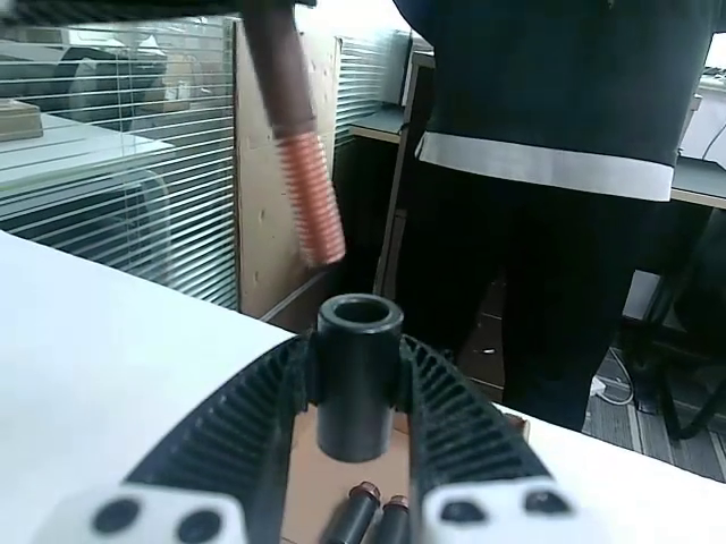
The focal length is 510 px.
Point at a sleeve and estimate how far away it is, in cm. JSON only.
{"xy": [360, 340], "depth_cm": 12.7}
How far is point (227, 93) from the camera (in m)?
1.028
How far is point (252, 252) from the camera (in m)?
1.259
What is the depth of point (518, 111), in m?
0.680
